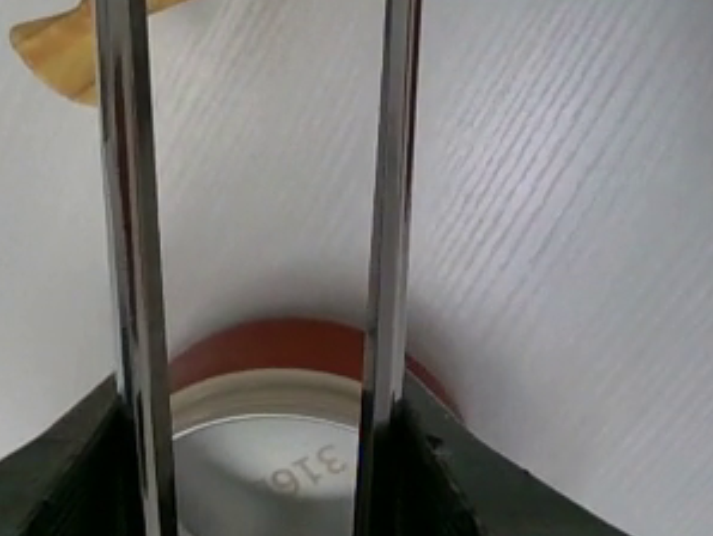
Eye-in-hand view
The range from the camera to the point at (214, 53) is 25.9cm.
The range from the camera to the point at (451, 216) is 27.9cm.
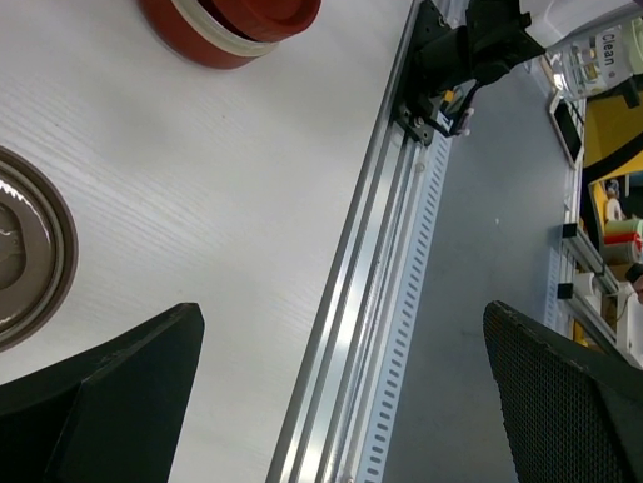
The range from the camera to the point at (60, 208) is 28.6cm.
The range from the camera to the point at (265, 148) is 42.0cm.
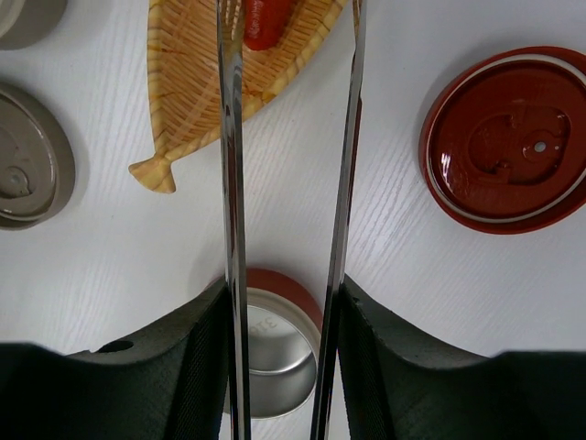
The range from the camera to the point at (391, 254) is 27.9cm.
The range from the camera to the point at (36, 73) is 26.1cm.
